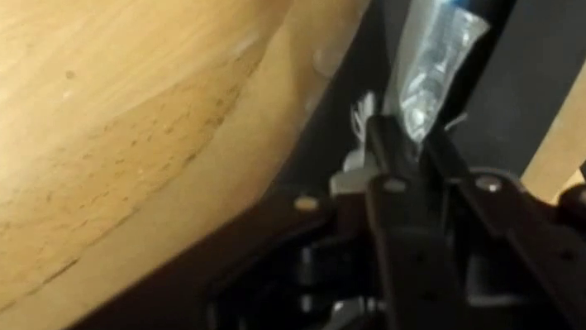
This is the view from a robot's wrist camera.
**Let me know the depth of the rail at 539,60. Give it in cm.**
19.2 cm.

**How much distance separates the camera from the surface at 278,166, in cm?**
22.9 cm.

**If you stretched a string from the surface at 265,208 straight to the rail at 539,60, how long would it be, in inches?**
4.7 in.

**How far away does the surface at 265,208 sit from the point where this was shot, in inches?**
4.6 in.

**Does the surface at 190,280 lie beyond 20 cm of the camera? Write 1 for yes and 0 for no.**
0

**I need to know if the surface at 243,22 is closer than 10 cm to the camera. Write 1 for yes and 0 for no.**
0

